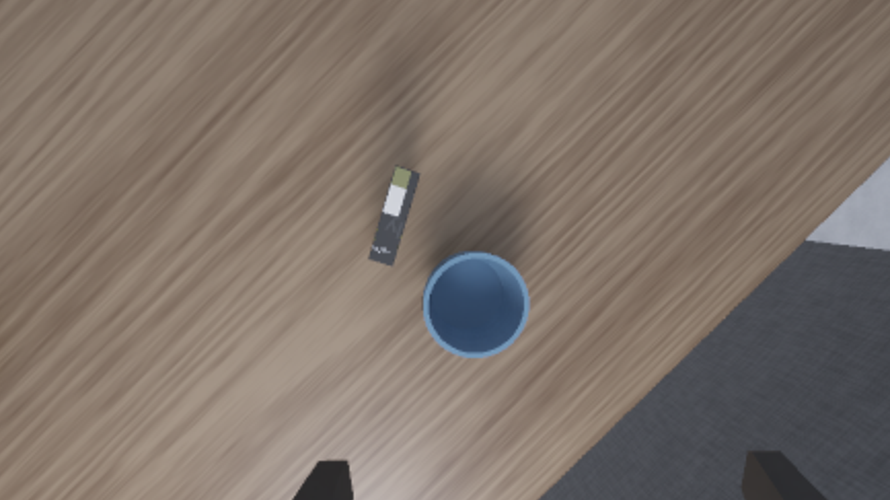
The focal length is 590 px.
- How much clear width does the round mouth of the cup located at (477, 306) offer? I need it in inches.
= 2.9
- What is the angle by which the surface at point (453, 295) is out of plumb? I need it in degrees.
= 90
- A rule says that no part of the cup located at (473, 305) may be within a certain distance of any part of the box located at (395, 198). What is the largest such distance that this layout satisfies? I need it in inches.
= 1.2
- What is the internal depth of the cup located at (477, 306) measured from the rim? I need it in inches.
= 2.3
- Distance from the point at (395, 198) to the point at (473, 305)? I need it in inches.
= 5.5
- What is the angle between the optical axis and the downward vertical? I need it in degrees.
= 8
